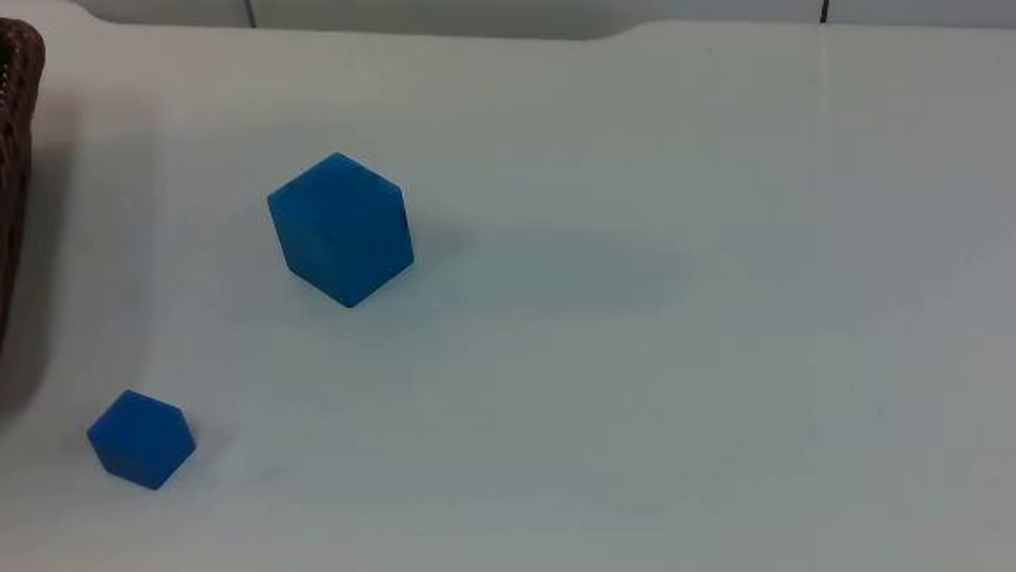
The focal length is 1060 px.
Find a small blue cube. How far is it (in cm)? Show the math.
Pixel: (340, 221)
Edge pixels: (307, 172), (380, 283)
Span in the image = √((380 - 307)² + (283 - 172)²) = 133 px
True span ≈ 6.7 cm
Distance from the camera = focal length · true span / span in the image = 1060 · 6.7 / 133 = 53.4 cm
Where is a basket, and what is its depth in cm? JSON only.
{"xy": [18, 46], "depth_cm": 58.2}
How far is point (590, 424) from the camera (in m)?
0.502
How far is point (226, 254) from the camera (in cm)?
58.8
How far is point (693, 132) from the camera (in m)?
0.647
